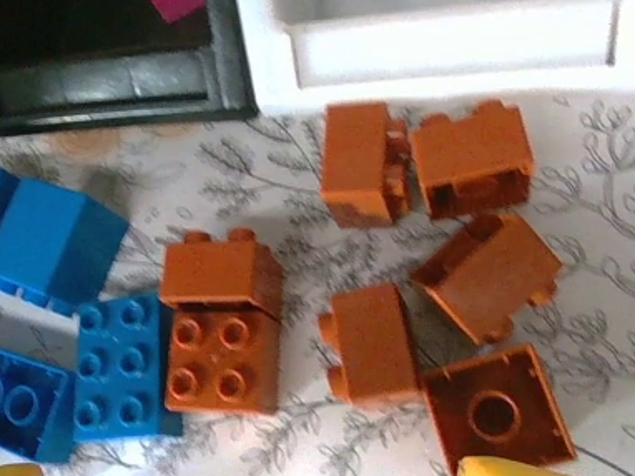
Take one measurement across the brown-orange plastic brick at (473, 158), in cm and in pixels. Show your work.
Actual size ≈ 3.1 cm
Edges: (417, 171), (529, 146)
Size in the image = √((529 − 417)² + (171 − 146)²) = 115 px
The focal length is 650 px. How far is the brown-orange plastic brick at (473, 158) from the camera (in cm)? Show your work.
Distance = focal length × actual size / size in the image = 650 × 3.1 / 115 = 17.5 cm
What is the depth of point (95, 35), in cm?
29.0
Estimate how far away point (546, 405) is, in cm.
16.9
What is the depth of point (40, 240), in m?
0.231
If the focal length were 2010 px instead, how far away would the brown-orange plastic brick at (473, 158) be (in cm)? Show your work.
Distance = focal length × actual size / size in the image = 2010 × 3.1 / 115 = 54.2 cm
